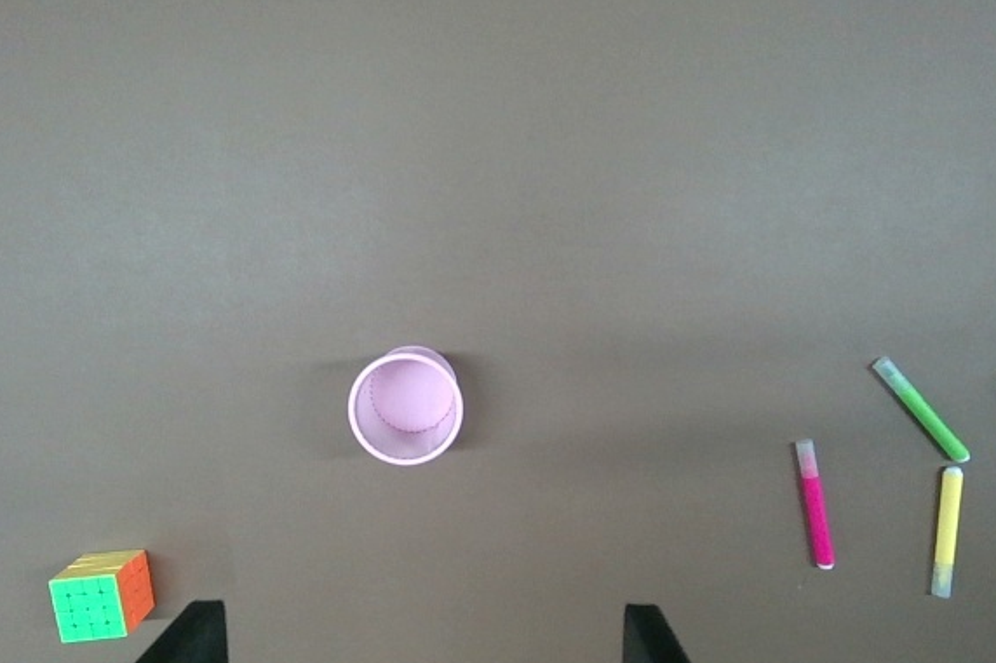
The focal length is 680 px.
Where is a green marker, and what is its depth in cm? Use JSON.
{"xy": [913, 401], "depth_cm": 63.6}
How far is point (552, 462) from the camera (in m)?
0.644
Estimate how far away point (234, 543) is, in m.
0.649
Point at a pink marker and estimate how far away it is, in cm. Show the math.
Position in the image: (805, 448)
Edge pixels: (803, 441), (826, 568)
Apparent size = sqrt((826 - 803)^2 + (568 - 441)^2) = 129 px
Physical size: about 13.1 cm
Distance = focal length * physical size / apparent size = 680 * 13.1 / 129 = 69.1 cm
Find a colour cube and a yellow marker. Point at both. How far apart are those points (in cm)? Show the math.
Colour cube: at (101, 596), depth: about 59.4 cm
Yellow marker: at (953, 474), depth: about 65.1 cm
Gap in the image plane: about 80.4 cm
Depth gap = 65.1 - 59.4 = 5.7 cm
Straight-line distance = sqrt(gap in the image plane^2 + depth gap^2) = sqrt(80.4^2 + 5.7^2) = 80.6 cm
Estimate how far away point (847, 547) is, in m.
0.666
